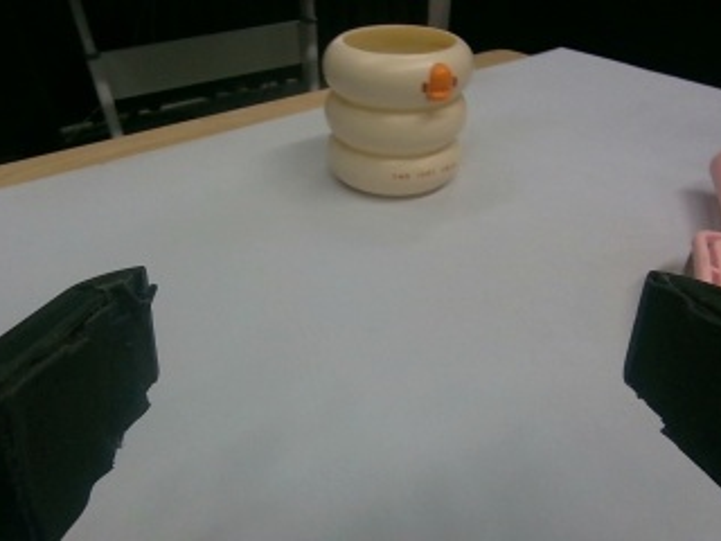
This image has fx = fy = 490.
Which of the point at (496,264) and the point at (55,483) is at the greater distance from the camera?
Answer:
the point at (496,264)
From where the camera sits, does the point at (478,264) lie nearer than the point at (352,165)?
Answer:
yep
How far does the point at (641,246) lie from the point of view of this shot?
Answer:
318 millimetres
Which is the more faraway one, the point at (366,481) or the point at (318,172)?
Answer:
the point at (318,172)
